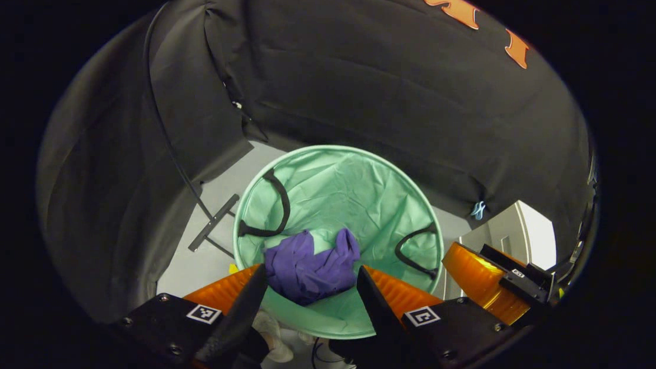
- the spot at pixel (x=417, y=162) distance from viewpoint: 80.8 centimeters.
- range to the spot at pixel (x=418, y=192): 36.0 centimeters.
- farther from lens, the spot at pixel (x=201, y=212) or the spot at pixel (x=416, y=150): The spot at pixel (x=416, y=150).
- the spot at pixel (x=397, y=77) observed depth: 52.2 centimeters.
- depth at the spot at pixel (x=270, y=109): 74.8 centimeters.
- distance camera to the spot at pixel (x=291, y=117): 76.7 centimeters.
